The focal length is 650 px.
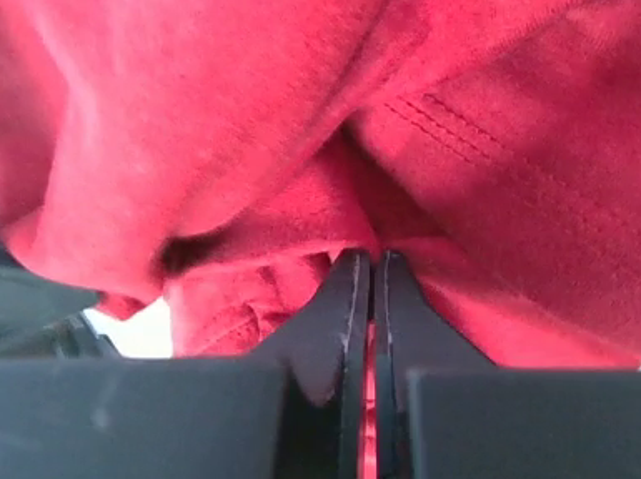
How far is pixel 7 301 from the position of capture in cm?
17.0

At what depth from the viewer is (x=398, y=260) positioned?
132 mm

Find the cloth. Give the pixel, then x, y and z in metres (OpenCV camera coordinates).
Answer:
[516, 70], at (0.037, -0.032, 0.119)

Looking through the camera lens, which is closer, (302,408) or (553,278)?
(302,408)

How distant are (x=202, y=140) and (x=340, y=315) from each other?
41 mm

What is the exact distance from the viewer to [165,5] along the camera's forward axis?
111 mm

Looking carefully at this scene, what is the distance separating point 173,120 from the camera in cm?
11.8

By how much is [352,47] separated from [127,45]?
41 mm

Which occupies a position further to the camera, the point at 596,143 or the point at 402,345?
the point at 596,143

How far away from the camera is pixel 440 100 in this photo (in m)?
0.126

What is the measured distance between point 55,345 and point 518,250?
358 mm

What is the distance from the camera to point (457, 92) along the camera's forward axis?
124 mm

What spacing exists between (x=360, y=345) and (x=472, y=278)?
49mm

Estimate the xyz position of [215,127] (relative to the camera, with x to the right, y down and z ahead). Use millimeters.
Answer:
(-18, -20, 116)

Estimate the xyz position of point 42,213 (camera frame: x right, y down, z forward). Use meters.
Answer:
(-0.064, -0.006, 0.157)

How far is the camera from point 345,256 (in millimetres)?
136

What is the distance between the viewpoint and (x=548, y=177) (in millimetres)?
121

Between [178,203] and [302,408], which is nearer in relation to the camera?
[302,408]
